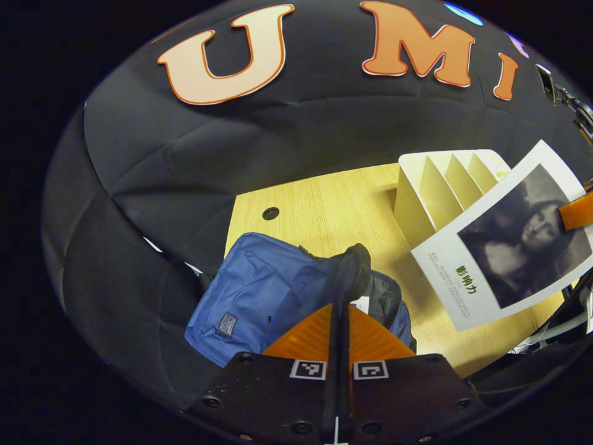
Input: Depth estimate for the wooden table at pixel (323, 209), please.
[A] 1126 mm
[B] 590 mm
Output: B
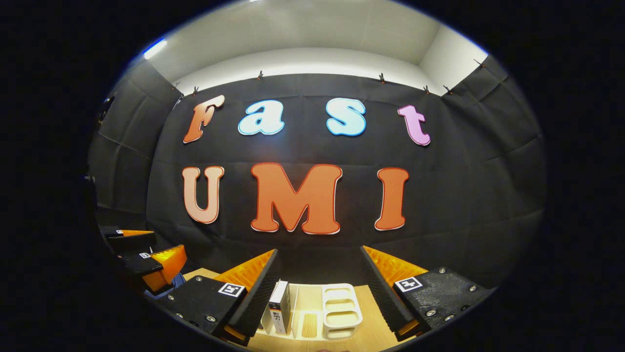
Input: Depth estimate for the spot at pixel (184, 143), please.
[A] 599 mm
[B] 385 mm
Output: A
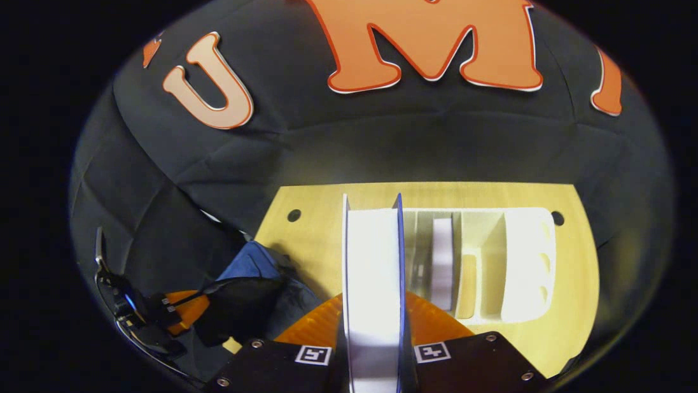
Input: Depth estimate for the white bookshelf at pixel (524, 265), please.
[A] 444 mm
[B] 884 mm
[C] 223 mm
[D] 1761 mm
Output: C
